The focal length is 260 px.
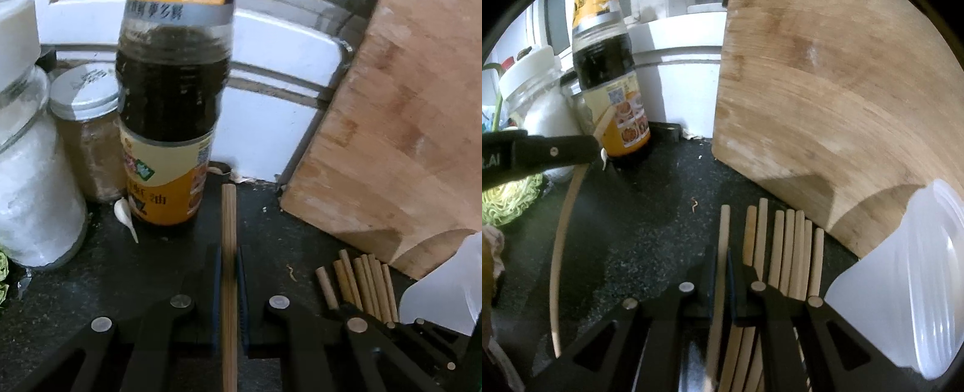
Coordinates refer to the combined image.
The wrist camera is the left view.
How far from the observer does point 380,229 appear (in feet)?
0.68

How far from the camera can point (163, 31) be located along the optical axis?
7.8 centimetres

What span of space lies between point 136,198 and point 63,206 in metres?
0.05

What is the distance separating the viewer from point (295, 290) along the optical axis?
194mm

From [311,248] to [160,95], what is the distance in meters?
0.18

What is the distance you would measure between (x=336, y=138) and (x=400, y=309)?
178 mm

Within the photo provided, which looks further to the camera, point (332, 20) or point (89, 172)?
point (332, 20)

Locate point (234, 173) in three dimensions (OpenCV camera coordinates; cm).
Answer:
(-0.6, -2.2, 24.2)

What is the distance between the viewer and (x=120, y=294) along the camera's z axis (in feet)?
0.52

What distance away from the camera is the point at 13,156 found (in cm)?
8.0

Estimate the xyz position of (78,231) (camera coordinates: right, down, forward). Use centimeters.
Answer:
(-11.1, 2.5, 14.8)

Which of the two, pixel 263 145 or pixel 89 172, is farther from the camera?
pixel 263 145

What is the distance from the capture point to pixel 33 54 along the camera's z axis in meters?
0.07

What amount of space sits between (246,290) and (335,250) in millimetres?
163

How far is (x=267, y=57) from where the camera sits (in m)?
0.16

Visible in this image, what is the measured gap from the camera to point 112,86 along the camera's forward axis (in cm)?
12.9

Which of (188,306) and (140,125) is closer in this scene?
(188,306)
